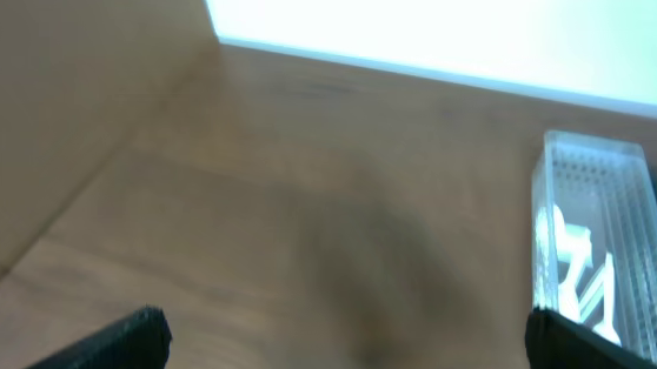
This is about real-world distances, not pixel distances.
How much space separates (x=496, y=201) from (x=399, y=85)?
1.006 feet

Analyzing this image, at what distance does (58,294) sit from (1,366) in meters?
0.093

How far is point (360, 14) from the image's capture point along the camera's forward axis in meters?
0.725

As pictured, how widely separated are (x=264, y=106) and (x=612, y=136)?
2.040 ft

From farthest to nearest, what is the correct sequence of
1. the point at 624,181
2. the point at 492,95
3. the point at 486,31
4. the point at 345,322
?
the point at 492,95
the point at 486,31
the point at 624,181
the point at 345,322

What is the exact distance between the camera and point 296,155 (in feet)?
2.136

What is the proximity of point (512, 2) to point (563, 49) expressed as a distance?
0.127 meters

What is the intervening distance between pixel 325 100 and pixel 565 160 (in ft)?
1.372

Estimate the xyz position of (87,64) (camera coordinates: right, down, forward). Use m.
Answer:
(-0.361, -0.181, 0.587)

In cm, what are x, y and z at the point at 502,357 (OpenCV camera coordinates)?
(20.5, 20.5, 43.7)

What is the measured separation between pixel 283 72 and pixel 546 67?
1.654 ft

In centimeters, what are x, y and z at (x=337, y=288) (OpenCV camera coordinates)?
(1.2, 13.8, 50.3)

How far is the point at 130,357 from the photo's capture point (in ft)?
0.272

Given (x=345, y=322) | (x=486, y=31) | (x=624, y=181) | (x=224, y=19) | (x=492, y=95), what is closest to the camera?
(x=345, y=322)

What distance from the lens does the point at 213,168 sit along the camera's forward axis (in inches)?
25.29

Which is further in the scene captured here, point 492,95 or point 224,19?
point 224,19

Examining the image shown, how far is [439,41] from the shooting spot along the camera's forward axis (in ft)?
2.347

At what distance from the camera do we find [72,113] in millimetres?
584

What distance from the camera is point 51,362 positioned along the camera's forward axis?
0.068 meters

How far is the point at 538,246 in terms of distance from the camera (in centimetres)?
49.4

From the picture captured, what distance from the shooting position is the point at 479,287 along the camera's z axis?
491 mm

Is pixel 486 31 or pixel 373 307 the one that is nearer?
pixel 373 307

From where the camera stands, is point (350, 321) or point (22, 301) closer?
point (350, 321)
